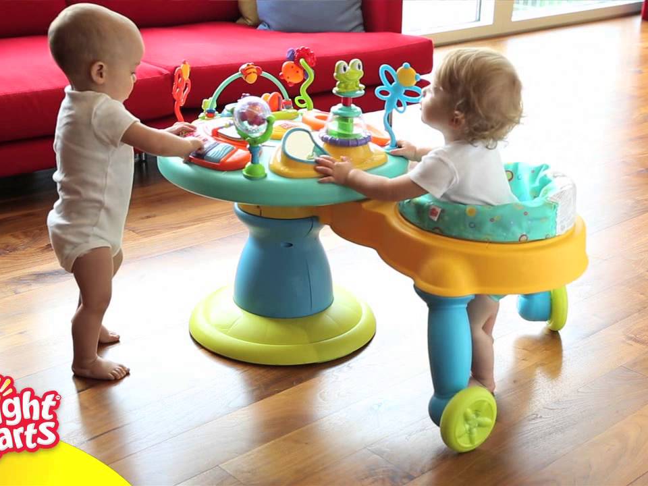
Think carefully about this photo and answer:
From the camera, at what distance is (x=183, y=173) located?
4.94 ft

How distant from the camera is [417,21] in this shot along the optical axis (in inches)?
170

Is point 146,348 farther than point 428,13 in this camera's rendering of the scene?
No

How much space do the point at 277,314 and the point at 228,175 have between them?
0.33 meters

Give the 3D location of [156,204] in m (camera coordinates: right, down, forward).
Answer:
(-0.44, -0.10, 2.35)

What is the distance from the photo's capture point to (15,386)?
152 centimetres

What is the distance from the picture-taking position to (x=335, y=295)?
69.7 inches

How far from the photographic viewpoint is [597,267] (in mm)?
1994

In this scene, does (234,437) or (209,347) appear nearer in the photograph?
(234,437)

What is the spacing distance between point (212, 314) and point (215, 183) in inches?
14.0

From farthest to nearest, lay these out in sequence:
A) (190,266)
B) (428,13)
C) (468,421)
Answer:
(428,13)
(190,266)
(468,421)

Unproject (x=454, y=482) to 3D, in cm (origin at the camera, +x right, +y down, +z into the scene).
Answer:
(19, 36, 129)

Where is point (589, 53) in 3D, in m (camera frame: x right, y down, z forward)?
(1.29, -0.92, 4.22)

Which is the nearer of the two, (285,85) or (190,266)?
(190,266)

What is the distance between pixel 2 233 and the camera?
2.15m

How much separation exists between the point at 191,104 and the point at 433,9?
2296mm

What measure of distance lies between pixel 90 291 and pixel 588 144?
1.95m

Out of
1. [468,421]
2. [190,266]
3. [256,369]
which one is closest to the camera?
[468,421]

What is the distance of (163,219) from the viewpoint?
2.25 metres

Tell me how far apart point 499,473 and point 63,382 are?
0.76m

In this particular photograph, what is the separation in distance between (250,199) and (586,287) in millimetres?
851

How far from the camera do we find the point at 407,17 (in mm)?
4300

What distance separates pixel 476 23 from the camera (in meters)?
4.45
